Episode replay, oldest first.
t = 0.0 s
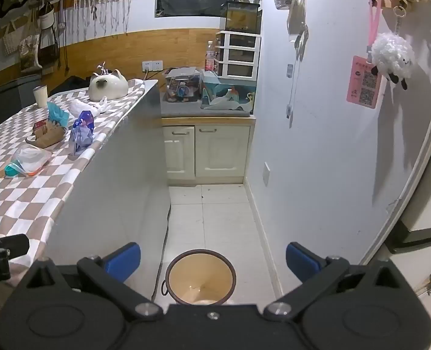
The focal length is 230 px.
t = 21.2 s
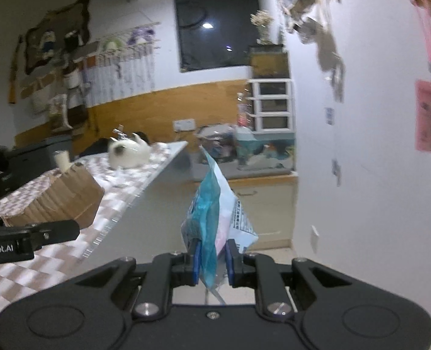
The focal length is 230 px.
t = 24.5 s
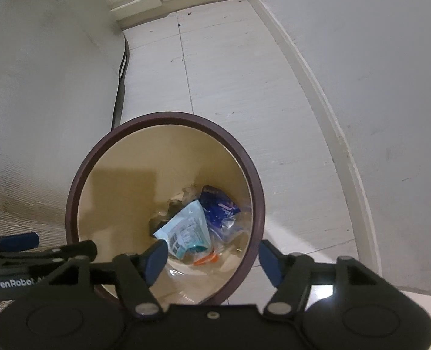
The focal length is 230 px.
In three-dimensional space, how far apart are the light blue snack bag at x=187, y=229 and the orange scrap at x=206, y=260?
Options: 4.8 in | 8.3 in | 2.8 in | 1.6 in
2.8 in
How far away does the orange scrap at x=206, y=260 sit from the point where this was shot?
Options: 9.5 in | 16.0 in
16.0 in
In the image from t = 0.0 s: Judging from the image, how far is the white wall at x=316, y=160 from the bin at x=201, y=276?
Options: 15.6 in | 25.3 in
25.3 in
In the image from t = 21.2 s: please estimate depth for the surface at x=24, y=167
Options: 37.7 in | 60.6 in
60.6 in
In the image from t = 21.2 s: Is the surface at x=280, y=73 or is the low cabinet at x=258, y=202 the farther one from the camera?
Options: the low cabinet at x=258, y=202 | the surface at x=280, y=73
the low cabinet at x=258, y=202
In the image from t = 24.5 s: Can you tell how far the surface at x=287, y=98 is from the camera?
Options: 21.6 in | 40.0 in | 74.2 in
21.6 in
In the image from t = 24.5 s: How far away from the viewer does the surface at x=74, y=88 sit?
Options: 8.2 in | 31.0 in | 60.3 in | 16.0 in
16.0 in
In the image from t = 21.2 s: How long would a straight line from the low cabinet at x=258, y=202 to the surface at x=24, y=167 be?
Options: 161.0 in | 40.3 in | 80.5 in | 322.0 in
80.5 in
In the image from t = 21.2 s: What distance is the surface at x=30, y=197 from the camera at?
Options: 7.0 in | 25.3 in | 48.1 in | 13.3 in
25.3 in
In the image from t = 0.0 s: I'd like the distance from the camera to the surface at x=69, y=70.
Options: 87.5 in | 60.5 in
60.5 in
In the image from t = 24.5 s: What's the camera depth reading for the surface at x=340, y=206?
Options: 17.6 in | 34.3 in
17.6 in
